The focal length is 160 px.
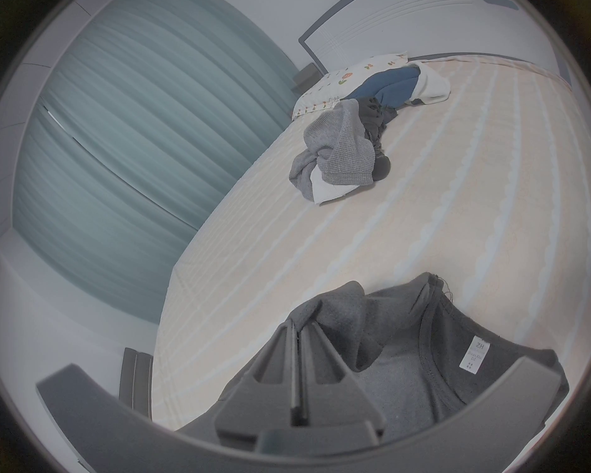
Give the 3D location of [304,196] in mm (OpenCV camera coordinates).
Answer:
(21, -93, 377)

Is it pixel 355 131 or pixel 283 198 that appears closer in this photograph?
pixel 355 131

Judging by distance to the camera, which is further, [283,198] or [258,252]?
[283,198]

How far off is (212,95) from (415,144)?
145.0 centimetres

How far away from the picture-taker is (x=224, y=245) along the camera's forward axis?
57.4cm

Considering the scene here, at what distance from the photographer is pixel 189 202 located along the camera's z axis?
1.238 metres

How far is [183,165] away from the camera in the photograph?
1.100 meters

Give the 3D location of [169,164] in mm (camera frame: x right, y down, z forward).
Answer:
(-1021, -581, 1043)

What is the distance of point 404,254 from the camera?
182 millimetres

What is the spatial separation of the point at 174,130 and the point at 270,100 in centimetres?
82.7

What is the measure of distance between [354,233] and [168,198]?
1517 mm

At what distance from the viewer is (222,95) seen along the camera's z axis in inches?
37.85

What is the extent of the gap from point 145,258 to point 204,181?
101.6 centimetres

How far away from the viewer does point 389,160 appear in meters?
0.258

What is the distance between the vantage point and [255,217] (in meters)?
0.518

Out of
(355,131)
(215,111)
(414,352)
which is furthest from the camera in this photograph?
(215,111)

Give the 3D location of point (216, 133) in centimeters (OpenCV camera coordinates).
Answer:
(-63.3, -82.0, 109.2)

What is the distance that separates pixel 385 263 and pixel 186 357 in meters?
0.590

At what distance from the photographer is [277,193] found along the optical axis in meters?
0.501

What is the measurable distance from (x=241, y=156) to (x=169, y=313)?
124.9cm

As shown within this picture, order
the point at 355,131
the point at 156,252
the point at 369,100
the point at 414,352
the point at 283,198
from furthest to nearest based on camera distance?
the point at 156,252
the point at 283,198
the point at 369,100
the point at 355,131
the point at 414,352

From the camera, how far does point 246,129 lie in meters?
1.167
